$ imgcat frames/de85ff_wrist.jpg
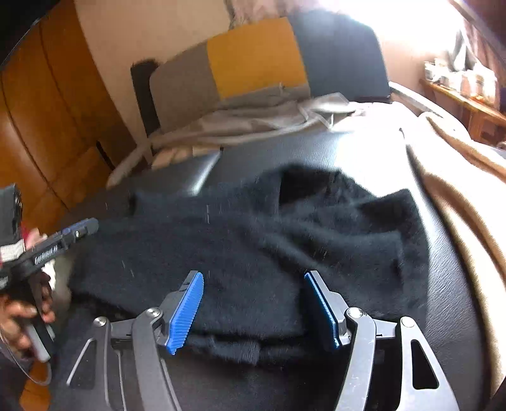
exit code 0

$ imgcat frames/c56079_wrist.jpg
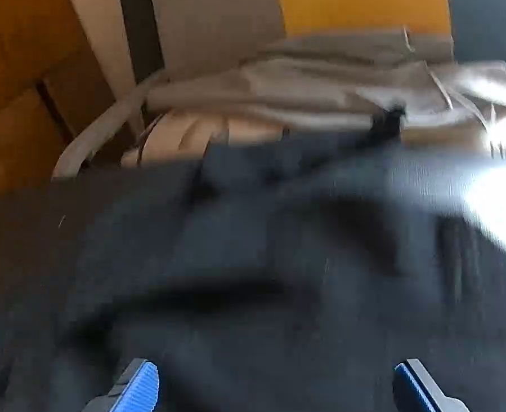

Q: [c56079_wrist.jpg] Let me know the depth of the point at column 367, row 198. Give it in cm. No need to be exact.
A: 23
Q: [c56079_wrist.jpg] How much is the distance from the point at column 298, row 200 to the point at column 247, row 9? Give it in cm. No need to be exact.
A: 71
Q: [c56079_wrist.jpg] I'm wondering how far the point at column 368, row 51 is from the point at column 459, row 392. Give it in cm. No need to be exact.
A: 64
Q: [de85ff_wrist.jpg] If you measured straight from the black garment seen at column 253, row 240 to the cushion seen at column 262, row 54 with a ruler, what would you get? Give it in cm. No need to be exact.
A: 82
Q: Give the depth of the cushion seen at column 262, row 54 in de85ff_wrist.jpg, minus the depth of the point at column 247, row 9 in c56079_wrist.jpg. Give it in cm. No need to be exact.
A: -20
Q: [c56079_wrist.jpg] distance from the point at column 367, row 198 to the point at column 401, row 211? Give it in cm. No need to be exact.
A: 3
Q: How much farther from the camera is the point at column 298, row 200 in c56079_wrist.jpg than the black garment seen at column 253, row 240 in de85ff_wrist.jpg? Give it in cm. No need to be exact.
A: 11
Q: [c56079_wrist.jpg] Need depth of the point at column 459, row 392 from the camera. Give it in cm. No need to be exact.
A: 12
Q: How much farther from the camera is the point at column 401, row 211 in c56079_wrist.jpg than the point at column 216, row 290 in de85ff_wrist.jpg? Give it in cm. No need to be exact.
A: 8
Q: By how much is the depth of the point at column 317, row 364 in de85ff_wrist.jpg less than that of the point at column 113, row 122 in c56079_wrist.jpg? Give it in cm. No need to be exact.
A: 70
